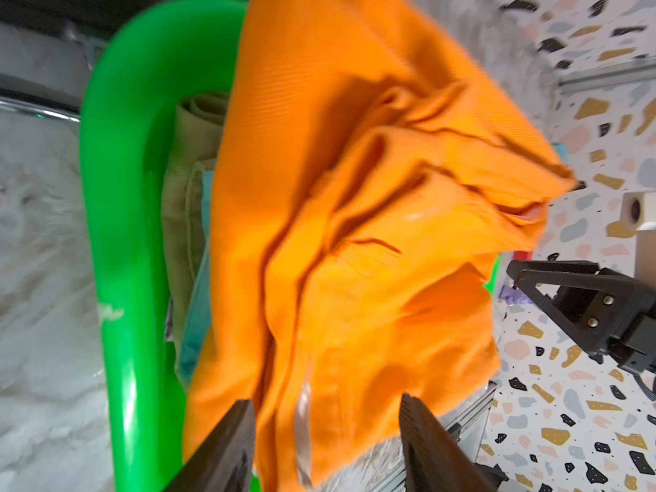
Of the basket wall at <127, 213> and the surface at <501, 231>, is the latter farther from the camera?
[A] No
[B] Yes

B

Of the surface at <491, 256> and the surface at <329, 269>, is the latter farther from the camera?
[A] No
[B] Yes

A

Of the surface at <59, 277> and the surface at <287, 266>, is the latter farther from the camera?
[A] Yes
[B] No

B

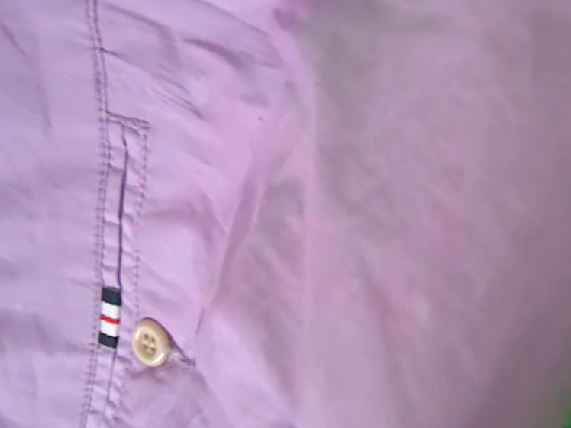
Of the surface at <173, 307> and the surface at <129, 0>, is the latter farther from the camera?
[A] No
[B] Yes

A

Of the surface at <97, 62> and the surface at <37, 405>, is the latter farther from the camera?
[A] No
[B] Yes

B

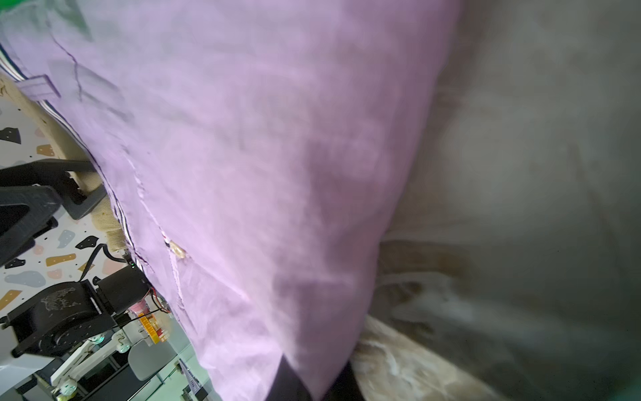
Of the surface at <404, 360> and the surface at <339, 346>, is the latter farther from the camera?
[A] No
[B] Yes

A

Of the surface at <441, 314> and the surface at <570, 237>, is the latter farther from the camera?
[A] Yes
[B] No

B

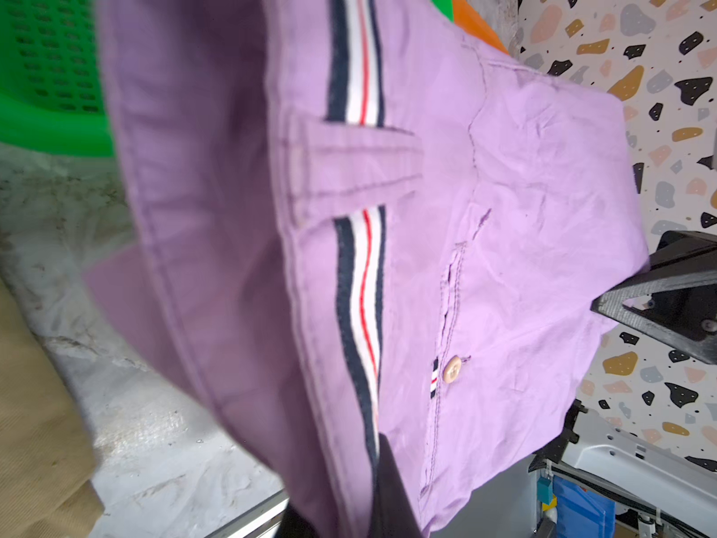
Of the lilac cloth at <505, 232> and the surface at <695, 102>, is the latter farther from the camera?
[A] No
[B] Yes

B

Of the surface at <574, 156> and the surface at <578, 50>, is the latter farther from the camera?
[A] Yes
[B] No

A

